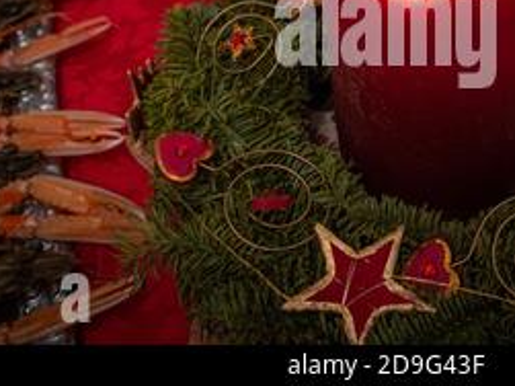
Q: Could you tell me how far apart the red heart ornament seen at 181,155 and the evergreen wreath seen at 489,255 really are?
[1] 3.2in
[2] 5.5in
[3] 1.8in
[4] 9.7in
A: 2
Q: Can you estimate how wide the red heart ornament seen at 181,155 actually is in inches?
A: 1.0in.
